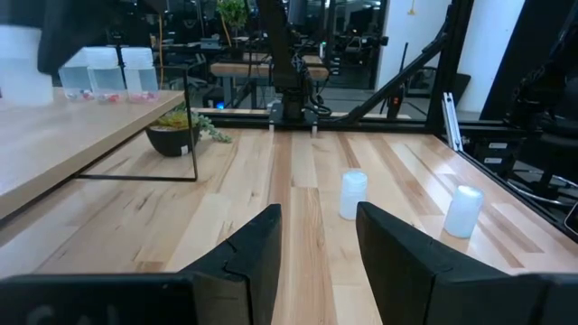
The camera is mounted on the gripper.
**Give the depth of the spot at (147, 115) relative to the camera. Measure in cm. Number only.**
32.0

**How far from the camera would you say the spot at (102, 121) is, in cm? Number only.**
28.5

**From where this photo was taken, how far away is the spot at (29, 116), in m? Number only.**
0.290

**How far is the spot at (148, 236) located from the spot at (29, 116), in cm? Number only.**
17.5

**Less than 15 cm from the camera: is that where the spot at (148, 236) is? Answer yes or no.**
No.

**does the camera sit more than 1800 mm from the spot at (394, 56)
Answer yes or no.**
Yes.

